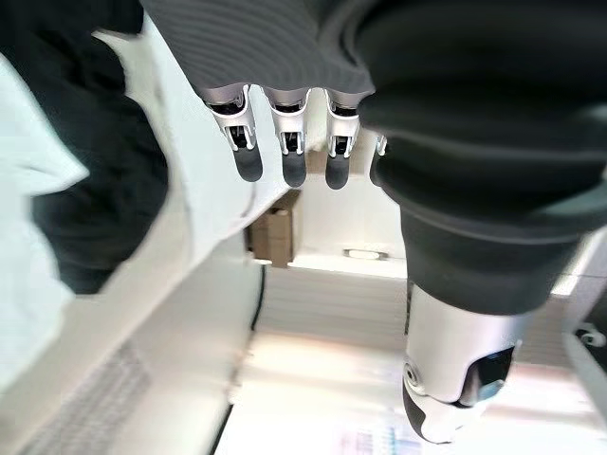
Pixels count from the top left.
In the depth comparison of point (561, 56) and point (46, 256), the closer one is point (561, 56).
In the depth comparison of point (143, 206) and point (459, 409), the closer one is point (459, 409).
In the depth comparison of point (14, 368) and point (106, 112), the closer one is point (14, 368).
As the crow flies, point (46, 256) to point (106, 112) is 17.0 centimetres.
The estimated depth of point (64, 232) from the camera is 30.5 centimetres.
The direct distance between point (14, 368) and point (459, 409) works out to 39.6 centimetres.
